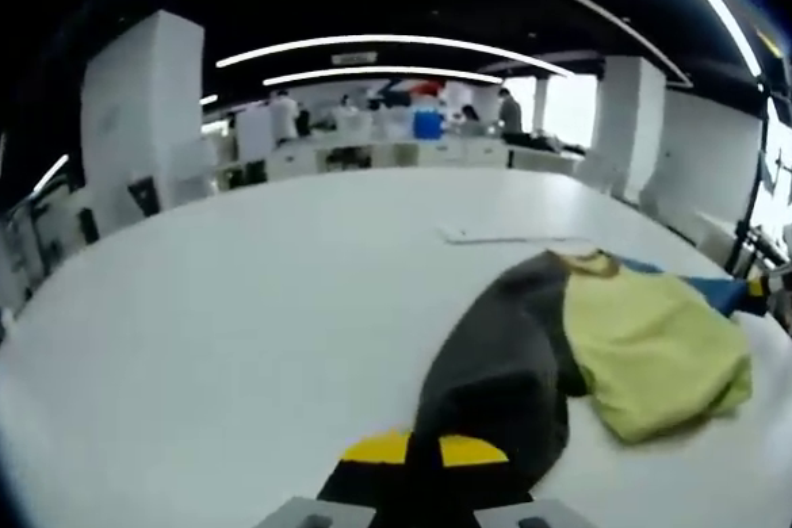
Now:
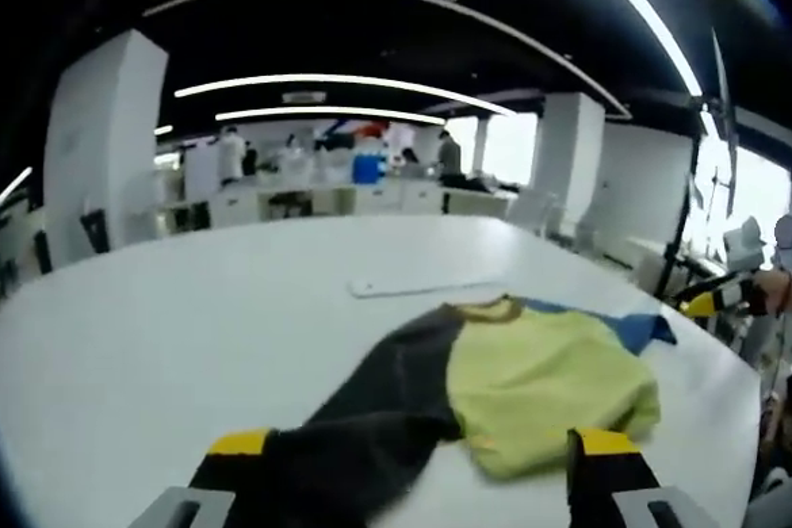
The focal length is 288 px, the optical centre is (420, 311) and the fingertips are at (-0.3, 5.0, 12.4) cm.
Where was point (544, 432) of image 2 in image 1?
[667, 396]
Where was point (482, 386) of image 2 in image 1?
[601, 341]
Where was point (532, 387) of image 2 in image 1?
[648, 347]
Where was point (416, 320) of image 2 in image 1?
[520, 267]
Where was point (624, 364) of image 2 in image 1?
[725, 332]
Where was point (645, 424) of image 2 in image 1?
[736, 400]
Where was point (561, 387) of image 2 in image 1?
[673, 350]
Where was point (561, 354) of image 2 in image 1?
[667, 314]
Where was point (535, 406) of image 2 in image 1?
[655, 367]
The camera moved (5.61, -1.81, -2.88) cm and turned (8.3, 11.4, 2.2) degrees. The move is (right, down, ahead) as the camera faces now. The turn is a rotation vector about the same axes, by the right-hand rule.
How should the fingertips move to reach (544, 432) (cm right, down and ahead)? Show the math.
Match in image 1: (667, 396)
Lens distortion: too large to triangulate
Estimated depth: about 20.6 cm
Right of the camera: about 10.2 cm
Down from the camera: about 10.0 cm
From the fingertips = (right, down, depth) - fingertips = (10.2, 10.0, 20.6) - (-0.3, 5.0, 12.4) = (10.5, 5.0, 8.2) cm
Between the fingers? no
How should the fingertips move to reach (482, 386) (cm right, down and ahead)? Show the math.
Match in image 1: (601, 341)
Lens distortion: too large to triangulate
Estimated depth: about 27.0 cm
Right of the camera: about 6.0 cm
Down from the camera: about 7.3 cm
From the fingertips = (right, down, depth) - fingertips = (6.0, 7.3, 27.0) - (-0.3, 5.0, 12.4) = (6.3, 2.3, 14.6) cm
Between the fingers? no
